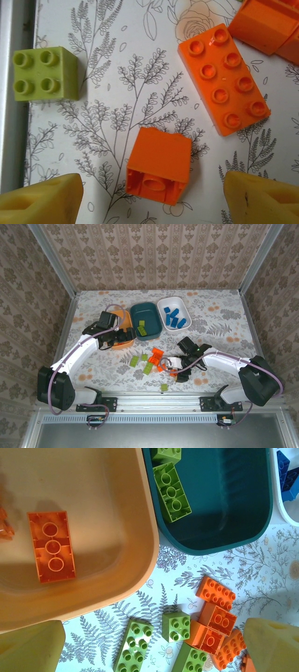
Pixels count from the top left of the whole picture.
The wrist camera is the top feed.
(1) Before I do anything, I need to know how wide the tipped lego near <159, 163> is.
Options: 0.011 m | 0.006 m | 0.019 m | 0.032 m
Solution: 0.032 m
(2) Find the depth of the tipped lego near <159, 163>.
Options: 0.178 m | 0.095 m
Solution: 0.095 m
